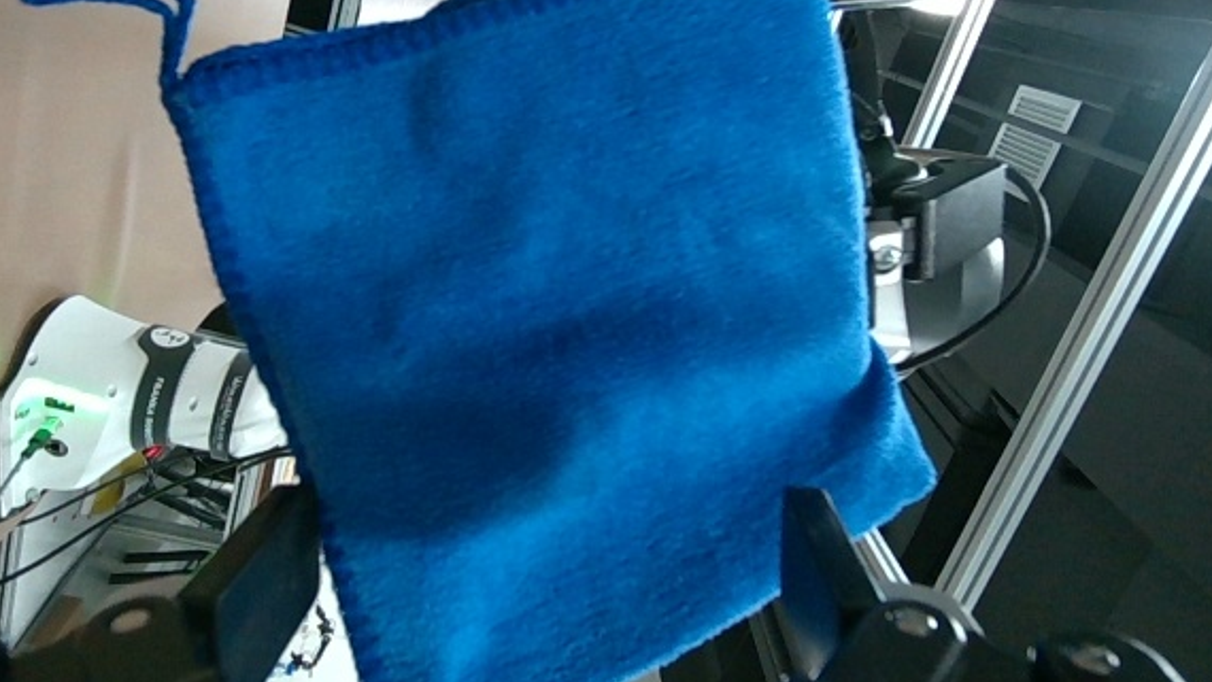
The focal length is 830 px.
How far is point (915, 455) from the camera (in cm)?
20.7
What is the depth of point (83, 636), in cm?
10.5
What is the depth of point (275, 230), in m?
0.151
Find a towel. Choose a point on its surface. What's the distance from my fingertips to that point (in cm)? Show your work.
Where the fingertips would meet: at (550, 539), depth ~ 16.4 cm
Towel: at (536, 230), depth ~ 16.7 cm
Ahead = object depth - fingertip depth = 16.7 - 16.4 = 0.3 cm
Right of the fingertips ~ -0.3 cm
Down from the fingertips ~ -6.2 cm
Total distance = sqrt(ahead**2 + right**2 + down**2) = sqrt(0.3**2 + (-0.3)**2 + (-6.2)**2) = 6.2 cm
